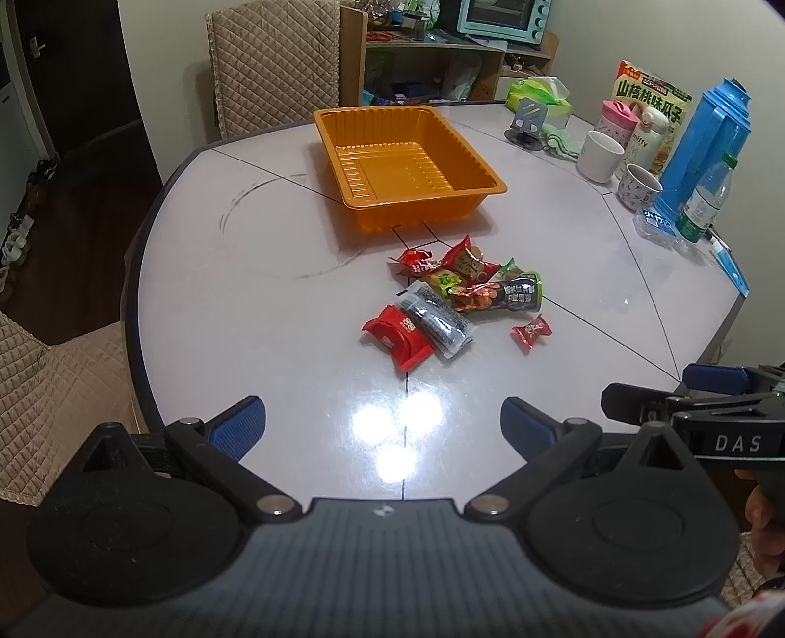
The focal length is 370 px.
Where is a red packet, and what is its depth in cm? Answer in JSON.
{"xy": [393, 329], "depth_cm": 35.0}
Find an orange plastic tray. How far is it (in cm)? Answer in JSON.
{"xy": [402, 167], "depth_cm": 56.1}
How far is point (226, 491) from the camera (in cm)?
6.4
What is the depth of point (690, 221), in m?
0.476
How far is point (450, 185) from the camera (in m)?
0.539
